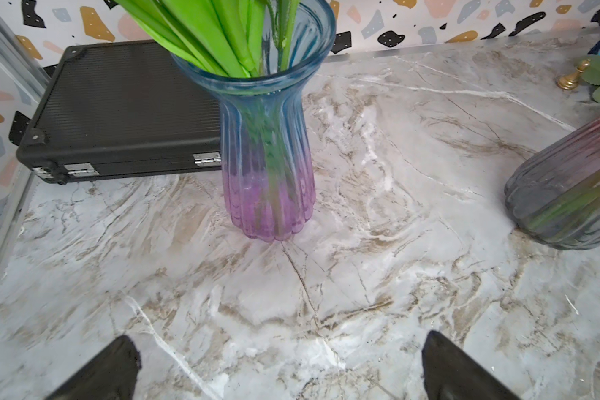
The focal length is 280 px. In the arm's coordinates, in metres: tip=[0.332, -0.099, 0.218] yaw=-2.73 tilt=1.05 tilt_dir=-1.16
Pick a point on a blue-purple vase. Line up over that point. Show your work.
Blue-purple vase: at (269, 143)
Where the gripper would land: (281, 372)
Error right in the image ≈ -0.007 m
Error up in the image ≈ 0.134 m
Image right, in the arm's axes = (cos(yaw), sin(yaw)) = (cos(-2.73), sin(-2.73)) = (-0.916, -0.400)
Image up, in the arm's axes = (-sin(yaw), cos(yaw)) = (0.400, -0.916)
Move = error right × image right + error up × image up = -0.007 × (-0.916, -0.400) + 0.134 × (0.400, -0.916) = (0.060, -0.120) m
New position = tip + move = (0.332, -0.099) + (0.060, -0.120) = (0.392, -0.219) m
Length of the move = √(0.060² + (-0.120)²) = 0.134 m
Lined up before moving (within 0.02 m)? 0.134 ≥ 0.02, so no
